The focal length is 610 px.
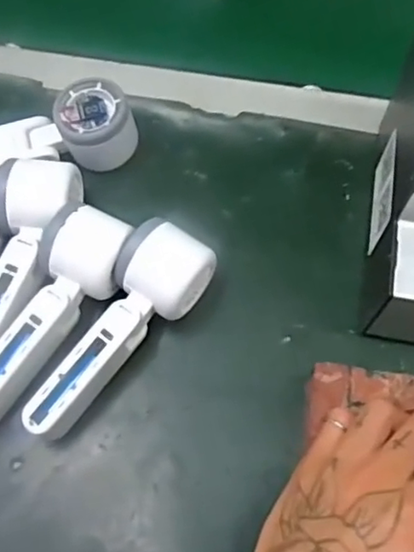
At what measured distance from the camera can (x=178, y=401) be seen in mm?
430

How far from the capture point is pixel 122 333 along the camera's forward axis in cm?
40.9

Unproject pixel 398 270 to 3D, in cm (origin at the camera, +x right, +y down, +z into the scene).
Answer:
(11.8, -0.4, 38.2)

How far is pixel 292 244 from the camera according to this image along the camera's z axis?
0.477m

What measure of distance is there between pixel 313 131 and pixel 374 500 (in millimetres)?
301

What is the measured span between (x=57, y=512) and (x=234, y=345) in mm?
162

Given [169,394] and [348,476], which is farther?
[169,394]

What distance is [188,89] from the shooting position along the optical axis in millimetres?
524

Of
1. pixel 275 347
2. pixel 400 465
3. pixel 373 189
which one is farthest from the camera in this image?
pixel 373 189

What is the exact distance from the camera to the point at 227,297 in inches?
18.09

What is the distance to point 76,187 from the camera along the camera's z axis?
459mm

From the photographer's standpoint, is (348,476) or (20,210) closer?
(348,476)

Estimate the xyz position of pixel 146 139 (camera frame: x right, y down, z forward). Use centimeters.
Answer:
(-5.0, -11.4, 50.9)

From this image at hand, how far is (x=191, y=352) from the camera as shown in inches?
17.52

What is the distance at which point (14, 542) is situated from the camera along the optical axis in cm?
39.5

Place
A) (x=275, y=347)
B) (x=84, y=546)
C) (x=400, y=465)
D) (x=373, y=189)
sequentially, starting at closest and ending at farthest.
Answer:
1. (x=400, y=465)
2. (x=84, y=546)
3. (x=275, y=347)
4. (x=373, y=189)

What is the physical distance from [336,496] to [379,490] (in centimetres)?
2.2

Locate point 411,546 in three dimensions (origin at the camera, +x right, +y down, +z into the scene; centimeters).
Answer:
(9.7, 12.8, 30.0)

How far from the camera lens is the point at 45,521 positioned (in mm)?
401

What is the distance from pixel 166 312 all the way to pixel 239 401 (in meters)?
0.079

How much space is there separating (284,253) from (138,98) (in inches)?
7.29

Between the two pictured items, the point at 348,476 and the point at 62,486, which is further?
the point at 62,486

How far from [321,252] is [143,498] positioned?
218 millimetres
